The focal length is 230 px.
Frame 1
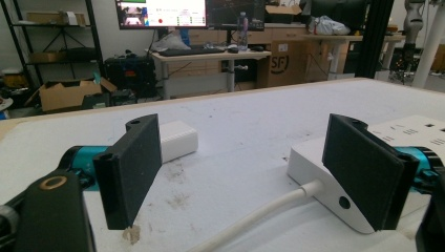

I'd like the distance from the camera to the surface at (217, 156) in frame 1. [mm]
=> 257
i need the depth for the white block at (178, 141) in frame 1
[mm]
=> 244
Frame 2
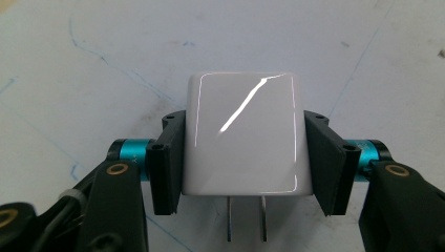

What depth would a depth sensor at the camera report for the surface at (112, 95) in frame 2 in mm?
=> 131
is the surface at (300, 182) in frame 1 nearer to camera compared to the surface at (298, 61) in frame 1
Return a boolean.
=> True
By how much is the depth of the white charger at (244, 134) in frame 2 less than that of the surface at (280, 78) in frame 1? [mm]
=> 2678
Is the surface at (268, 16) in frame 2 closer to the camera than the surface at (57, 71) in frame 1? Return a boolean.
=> True
